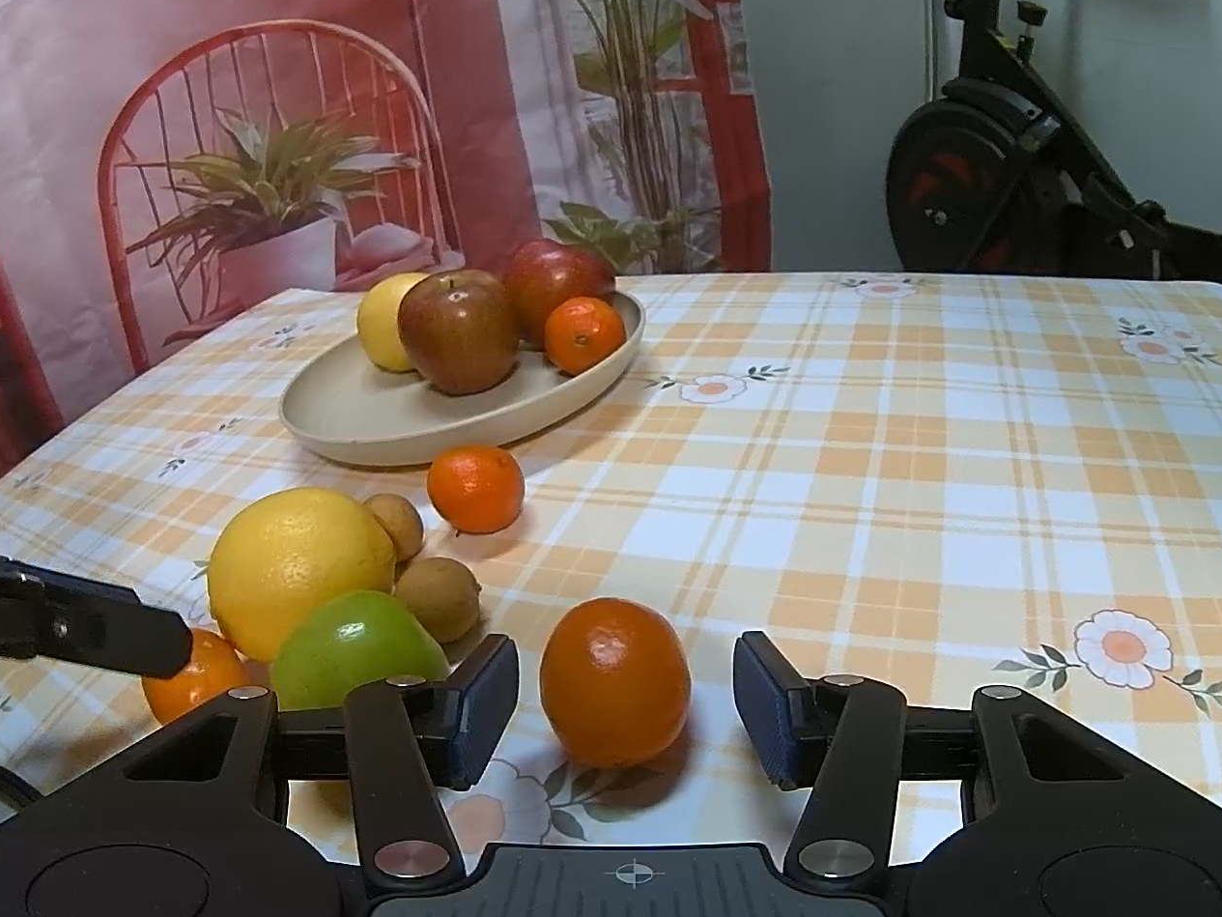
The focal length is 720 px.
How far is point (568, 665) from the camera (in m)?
0.14
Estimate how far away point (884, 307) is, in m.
0.40
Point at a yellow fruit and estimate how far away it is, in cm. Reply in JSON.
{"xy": [301, 546], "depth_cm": 19.3}
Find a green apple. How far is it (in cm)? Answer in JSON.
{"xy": [360, 638], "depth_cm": 14.3}
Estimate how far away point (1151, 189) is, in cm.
100.3
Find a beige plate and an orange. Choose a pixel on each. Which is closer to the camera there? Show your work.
Beige plate: at (350, 411), depth ≈ 37.9 cm
Orange: at (612, 664), depth ≈ 13.2 cm
Comparison: 13.2 < 37.9
Closer to the camera: orange
